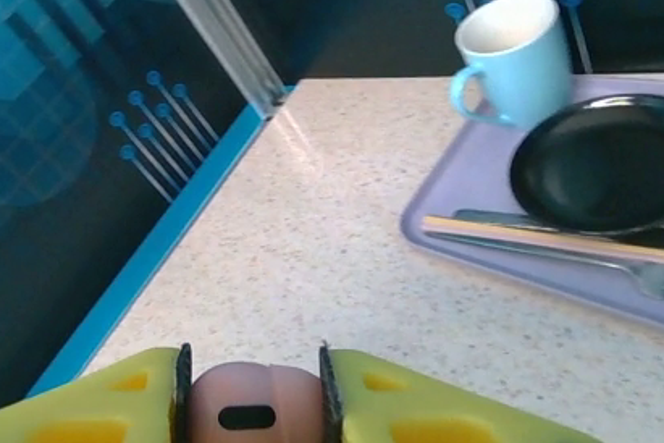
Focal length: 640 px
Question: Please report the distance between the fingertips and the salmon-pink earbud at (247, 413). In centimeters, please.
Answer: 1.2cm.

